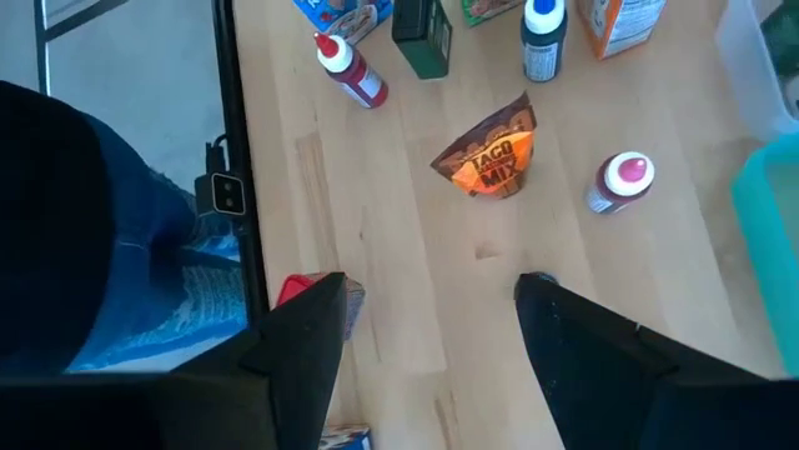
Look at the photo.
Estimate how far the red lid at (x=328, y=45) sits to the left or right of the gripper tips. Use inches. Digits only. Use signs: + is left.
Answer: 3
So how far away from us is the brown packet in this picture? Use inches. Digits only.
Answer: 13
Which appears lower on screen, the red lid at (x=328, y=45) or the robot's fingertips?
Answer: the robot's fingertips
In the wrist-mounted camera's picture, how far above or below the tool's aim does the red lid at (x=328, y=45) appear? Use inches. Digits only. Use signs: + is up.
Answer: 3
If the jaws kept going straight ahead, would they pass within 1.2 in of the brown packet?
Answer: no
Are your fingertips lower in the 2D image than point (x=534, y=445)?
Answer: no
